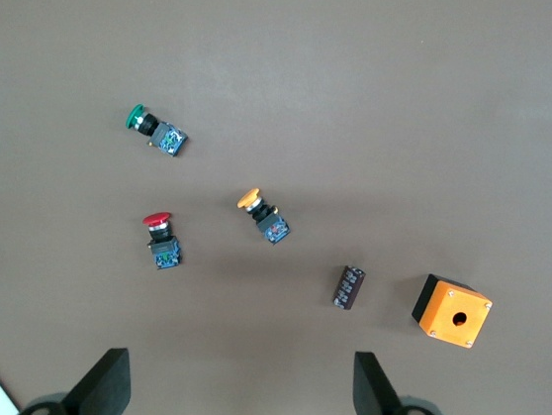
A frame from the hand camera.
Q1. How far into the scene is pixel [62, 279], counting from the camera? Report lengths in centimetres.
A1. 58 cm

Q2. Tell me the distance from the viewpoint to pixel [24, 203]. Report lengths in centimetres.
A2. 56 cm

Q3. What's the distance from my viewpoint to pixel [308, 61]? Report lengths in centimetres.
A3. 54 cm

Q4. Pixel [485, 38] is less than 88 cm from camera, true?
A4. yes

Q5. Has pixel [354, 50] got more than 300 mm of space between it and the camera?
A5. yes

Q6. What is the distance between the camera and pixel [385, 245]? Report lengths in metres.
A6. 0.59 m

